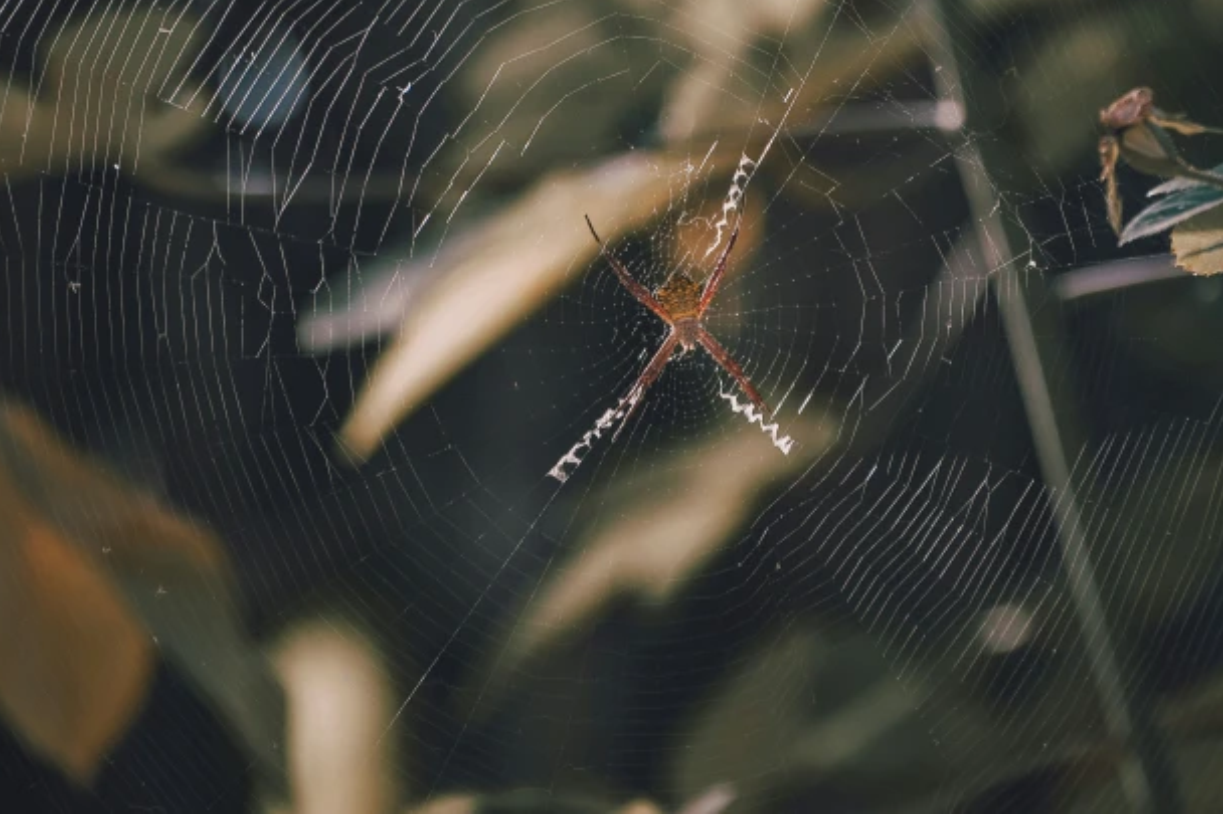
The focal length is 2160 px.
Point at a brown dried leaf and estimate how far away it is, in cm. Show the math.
Position in the image: (503, 280)
Edges: (342, 429), (672, 155)
Span in the image = √((672 - 342)² + (429 - 155)²) = 429 px
True span ≈ 8.7 cm
Depth = focal length × true span / span in the image = 2160 × 8.7 / 429 = 43.8 cm
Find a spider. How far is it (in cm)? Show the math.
Position in the image: (678, 320)
Edges: (586, 214), (763, 415)
Span in the image = √((763 - 586)² + (415 - 214)²) = 268 px
True span ≈ 5.6 cm
Depth = focal length × true span / span in the image = 2160 × 5.6 / 268 = 45.1 cm
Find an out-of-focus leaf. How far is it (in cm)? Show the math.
Position in the image: (153, 579)
Edges: (9, 407), (282, 776)
Span in the image = √((282 - 9)² + (776 - 407)²) = 459 px
True span ≈ 9.4 cm
Depth = focal length × true span / span in the image = 2160 × 9.4 / 459 = 44.2 cm
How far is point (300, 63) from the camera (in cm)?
43.3
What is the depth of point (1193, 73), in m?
0.432
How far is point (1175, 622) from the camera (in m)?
0.437
